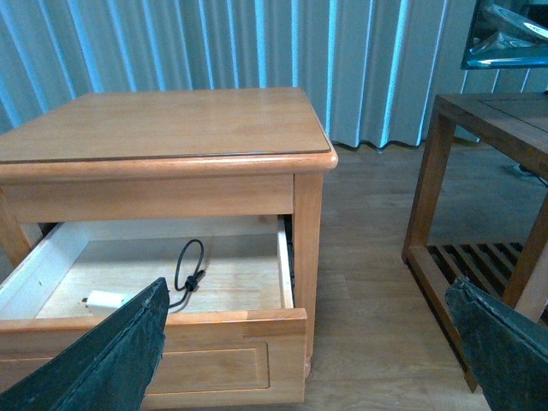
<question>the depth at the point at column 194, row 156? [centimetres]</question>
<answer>41.2 cm.</answer>
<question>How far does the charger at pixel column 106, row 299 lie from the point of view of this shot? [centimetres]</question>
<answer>43.8 cm.</answer>
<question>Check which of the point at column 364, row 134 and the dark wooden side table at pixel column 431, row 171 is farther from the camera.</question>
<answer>The point at column 364, row 134.</answer>
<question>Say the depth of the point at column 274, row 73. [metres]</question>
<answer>1.481 m.</answer>
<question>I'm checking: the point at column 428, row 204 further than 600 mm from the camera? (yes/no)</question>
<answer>Yes.</answer>
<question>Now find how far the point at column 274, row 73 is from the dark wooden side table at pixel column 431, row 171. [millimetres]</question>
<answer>915 mm.</answer>
